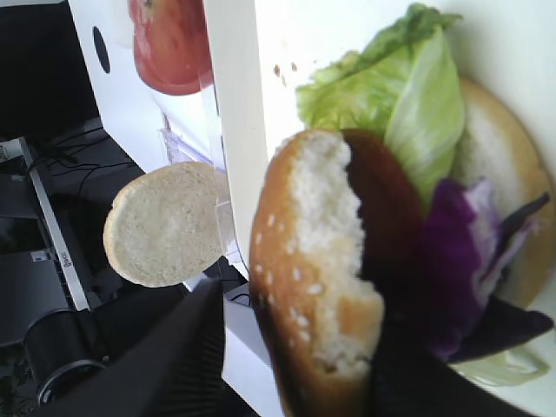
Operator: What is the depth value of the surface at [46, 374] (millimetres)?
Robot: 376 millimetres from the camera.
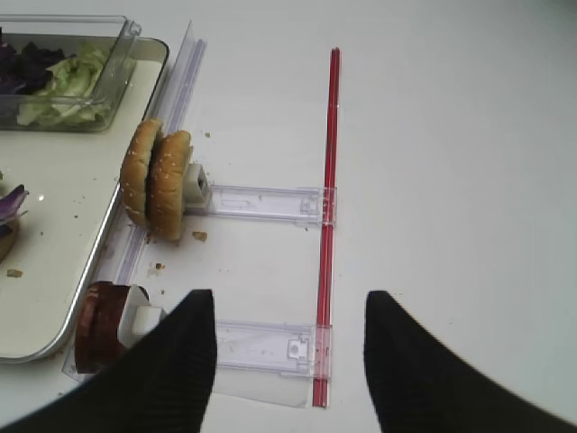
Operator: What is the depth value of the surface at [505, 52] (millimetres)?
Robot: 527 millimetres from the camera.
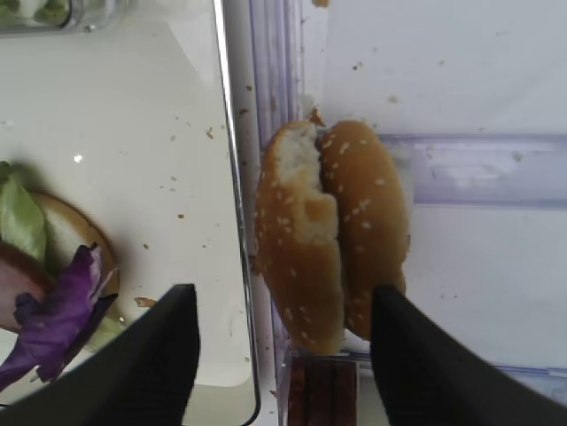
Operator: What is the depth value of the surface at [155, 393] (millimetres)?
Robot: 87 millimetres from the camera.
